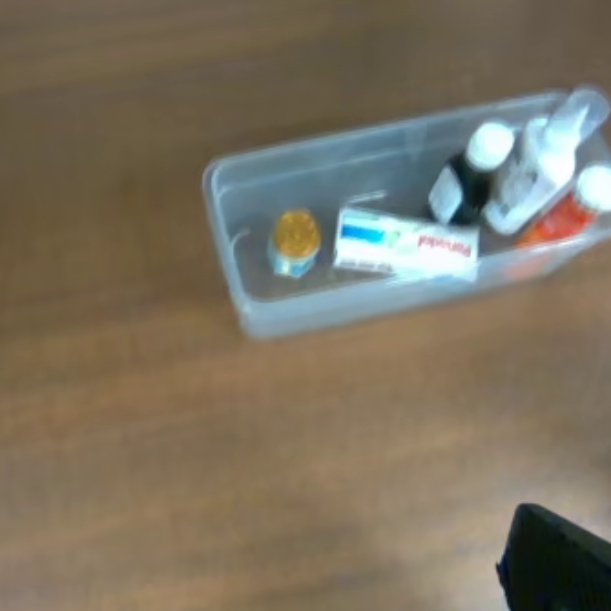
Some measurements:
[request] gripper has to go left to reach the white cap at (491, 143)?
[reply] nope
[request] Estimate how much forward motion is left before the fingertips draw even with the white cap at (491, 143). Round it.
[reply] 39 centimeters.
